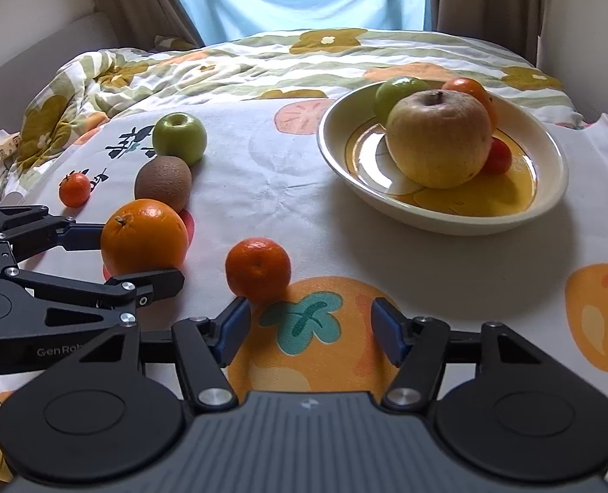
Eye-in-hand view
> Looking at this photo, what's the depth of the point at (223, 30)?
1.399 meters
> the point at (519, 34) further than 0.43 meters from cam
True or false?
True
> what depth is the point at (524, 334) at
0.144 meters
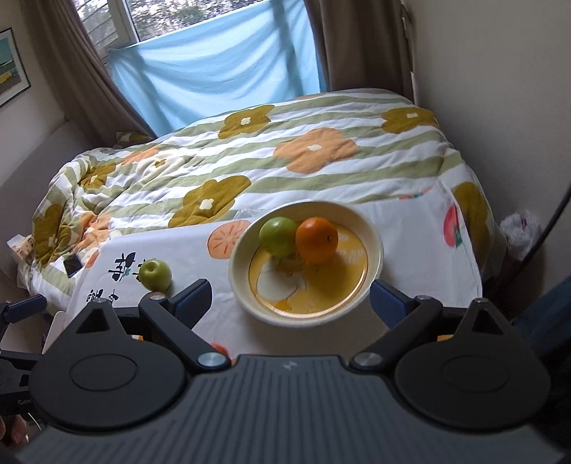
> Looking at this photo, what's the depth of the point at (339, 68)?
1.262 meters
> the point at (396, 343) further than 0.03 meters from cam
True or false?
True
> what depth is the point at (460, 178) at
0.602 meters
